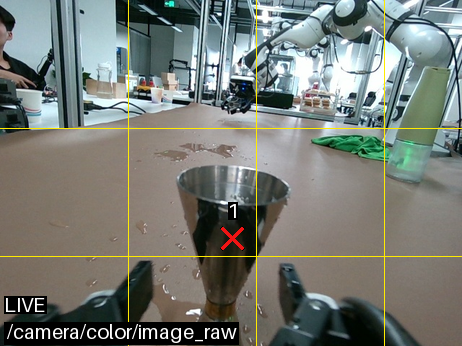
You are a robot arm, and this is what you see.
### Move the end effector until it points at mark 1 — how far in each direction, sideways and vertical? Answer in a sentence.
Move 0.010 metres right and 0.039 metres up.

